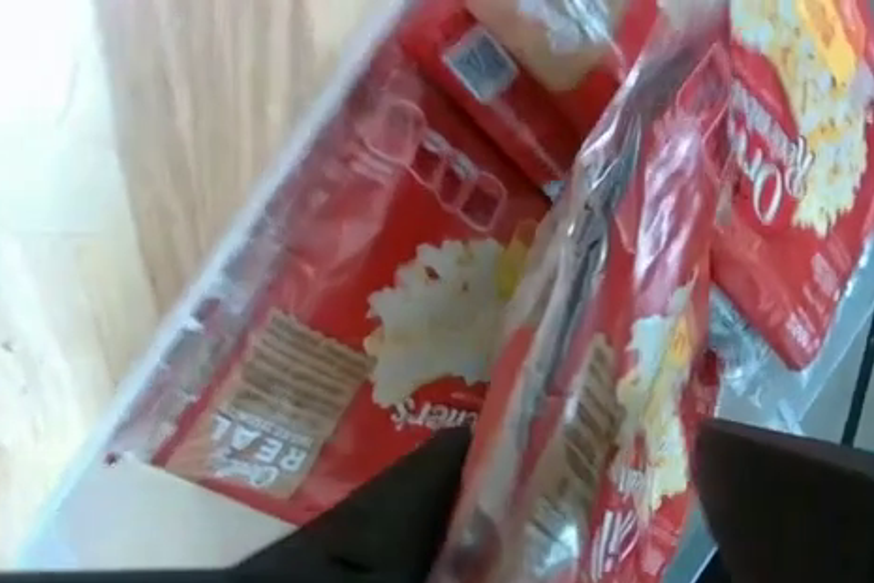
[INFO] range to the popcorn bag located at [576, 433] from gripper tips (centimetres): 1.1
